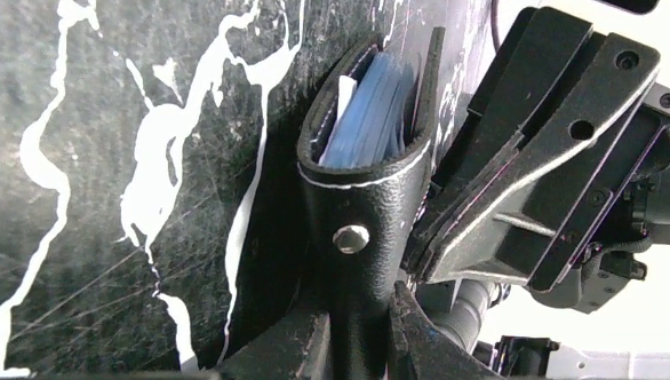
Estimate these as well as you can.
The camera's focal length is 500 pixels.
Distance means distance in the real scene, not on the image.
The direct distance between the spot at [443, 372] and the spot at [247, 205] works out to 4.9 cm.
Seen from the camera, the spot at [326, 210] lies at a depth of 9.3 cm.
The z-distance from the camera to the spot at [583, 66] is 18.2 cm.
The distance of the spot at [326, 210] from the spot at [119, 310] is about 3.8 cm.
The z-distance from the camera to the spot at [119, 310] is 7.3 cm.
